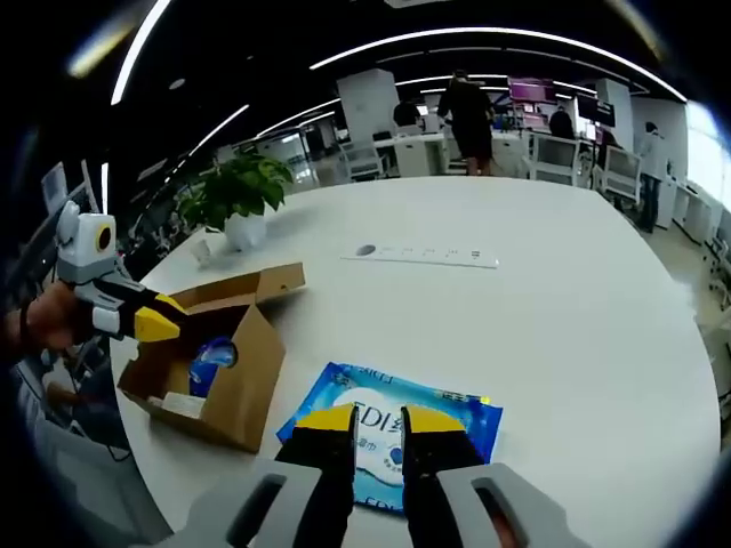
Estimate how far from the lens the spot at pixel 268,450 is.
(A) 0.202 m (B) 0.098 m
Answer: A
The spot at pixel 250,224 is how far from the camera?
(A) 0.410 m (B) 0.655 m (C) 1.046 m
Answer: B
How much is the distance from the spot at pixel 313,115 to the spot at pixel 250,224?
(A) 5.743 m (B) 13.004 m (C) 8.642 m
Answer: A
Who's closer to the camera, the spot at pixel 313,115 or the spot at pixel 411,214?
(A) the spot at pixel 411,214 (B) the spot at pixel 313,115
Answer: A
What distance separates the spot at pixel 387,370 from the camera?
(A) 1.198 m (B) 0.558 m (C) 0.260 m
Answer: C
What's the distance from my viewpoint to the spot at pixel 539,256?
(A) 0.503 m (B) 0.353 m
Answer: B
